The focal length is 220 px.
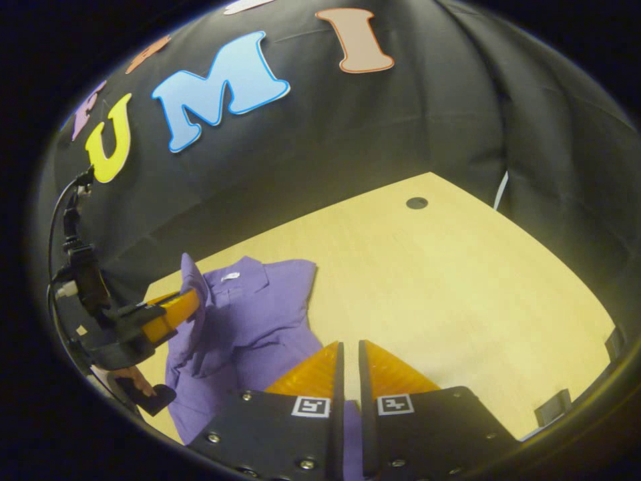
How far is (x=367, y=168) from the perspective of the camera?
1.878 feet

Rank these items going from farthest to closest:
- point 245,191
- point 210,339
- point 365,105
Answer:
point 245,191
point 365,105
point 210,339

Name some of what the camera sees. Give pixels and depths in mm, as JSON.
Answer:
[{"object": "garment", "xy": [242, 320], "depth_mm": 365}, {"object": "tabletop", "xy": [456, 280], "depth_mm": 294}]

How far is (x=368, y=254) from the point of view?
0.424 m

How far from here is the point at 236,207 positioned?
0.598 meters

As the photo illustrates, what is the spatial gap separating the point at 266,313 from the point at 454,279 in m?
0.329

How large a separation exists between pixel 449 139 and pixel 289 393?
711 mm

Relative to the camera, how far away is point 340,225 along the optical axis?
54.5cm

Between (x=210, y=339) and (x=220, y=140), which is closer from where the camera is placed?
(x=210, y=339)

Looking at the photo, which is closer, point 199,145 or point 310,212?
point 199,145

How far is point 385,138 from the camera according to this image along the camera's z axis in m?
0.513

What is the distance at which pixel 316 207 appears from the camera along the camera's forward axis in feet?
2.097

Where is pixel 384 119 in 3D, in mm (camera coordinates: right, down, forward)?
(158, -371, 474)

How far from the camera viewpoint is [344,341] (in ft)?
0.950

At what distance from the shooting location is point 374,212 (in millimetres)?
536

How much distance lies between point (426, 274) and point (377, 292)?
9.3 cm

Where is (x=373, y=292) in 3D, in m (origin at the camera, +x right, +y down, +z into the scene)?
(0.088, 0.100, 0.345)

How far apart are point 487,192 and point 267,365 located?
33.46 inches
